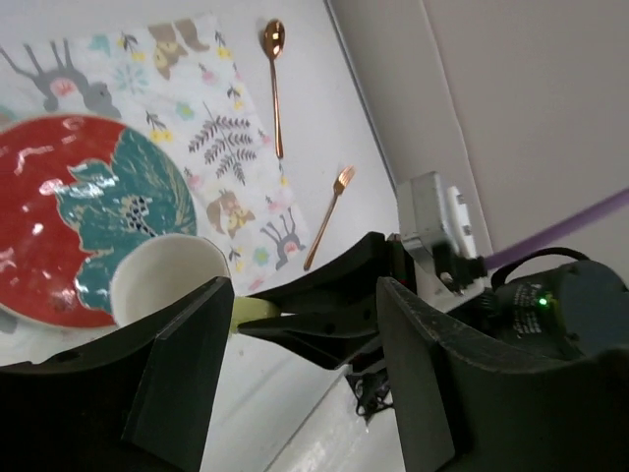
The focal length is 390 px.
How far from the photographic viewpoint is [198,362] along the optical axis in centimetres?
10.7

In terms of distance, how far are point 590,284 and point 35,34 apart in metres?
0.508

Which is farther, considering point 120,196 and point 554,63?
point 554,63

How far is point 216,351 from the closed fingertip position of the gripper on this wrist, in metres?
0.041

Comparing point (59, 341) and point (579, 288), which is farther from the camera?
point (59, 341)

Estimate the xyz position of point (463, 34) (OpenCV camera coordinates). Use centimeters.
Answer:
(24.8, -35.0, 64.6)

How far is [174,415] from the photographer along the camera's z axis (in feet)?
0.294

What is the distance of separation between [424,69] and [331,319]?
2.051 feet

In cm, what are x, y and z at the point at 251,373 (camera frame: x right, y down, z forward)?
(-9.0, 17.9, 52.3)

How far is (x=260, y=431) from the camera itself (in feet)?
1.726

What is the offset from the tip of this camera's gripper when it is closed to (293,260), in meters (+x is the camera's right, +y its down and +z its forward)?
(-0.031, 0.012, 0.443)

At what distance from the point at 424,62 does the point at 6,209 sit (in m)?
0.671

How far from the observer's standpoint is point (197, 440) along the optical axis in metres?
0.107

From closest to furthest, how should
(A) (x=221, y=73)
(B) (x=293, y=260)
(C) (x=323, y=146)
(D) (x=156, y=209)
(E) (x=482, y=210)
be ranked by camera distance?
(D) (x=156, y=209) → (A) (x=221, y=73) → (B) (x=293, y=260) → (C) (x=323, y=146) → (E) (x=482, y=210)

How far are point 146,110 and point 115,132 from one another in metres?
0.059

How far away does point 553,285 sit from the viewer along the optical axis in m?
0.203

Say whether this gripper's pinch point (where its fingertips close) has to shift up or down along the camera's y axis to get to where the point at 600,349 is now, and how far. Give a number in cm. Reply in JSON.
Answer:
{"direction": "down", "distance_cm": 3.9}

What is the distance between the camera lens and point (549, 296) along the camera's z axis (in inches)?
7.93

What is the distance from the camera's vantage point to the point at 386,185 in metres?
0.793

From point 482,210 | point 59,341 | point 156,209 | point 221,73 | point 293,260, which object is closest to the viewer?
point 59,341

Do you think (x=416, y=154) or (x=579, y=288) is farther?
(x=416, y=154)

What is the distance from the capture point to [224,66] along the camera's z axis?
1.734 feet

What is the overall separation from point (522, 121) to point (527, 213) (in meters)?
0.178

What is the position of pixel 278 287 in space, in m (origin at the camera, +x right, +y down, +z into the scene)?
(-0.028, 0.033, 0.277)

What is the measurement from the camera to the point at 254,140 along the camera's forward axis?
21.78 inches

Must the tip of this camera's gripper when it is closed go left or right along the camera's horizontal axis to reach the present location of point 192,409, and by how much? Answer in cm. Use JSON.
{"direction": "left", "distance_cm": 2.7}

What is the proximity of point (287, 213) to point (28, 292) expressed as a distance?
0.340 meters
